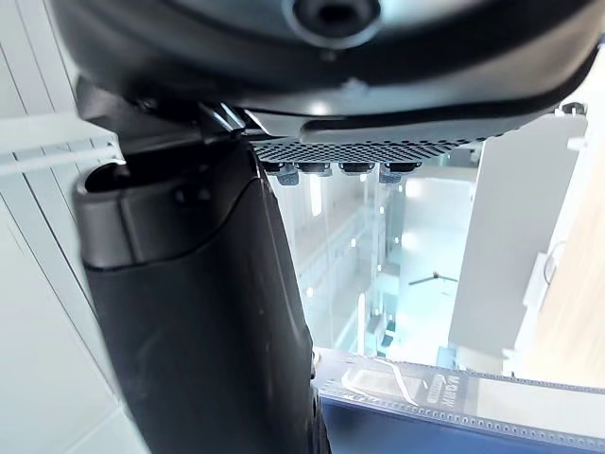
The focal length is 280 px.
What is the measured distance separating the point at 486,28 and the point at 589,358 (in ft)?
1.56

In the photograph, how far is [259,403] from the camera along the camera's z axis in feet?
0.21

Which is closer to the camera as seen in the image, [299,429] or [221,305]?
[221,305]

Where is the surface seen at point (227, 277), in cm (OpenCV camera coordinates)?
(-1.6, 0.9, 5.4)

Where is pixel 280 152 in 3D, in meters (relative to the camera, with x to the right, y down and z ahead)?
(-0.009, -0.024, 0.088)

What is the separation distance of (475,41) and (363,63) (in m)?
0.02

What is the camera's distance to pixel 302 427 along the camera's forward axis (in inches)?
3.12

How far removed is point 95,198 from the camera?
4.5 cm

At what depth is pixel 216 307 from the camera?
53mm

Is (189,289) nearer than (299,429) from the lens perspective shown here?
Yes

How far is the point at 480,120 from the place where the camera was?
0.06 meters

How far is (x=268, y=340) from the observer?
0.07m

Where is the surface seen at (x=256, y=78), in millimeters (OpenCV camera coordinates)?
(-9, -26, 49)

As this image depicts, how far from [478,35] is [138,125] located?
58 millimetres

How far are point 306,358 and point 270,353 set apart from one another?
0.078 ft

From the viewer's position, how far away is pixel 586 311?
0.38m

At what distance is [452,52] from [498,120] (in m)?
0.02

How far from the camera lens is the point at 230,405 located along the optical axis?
5.8 cm

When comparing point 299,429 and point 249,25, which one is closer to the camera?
point 249,25

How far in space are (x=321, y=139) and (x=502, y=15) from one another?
39 mm

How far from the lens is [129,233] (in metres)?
0.05
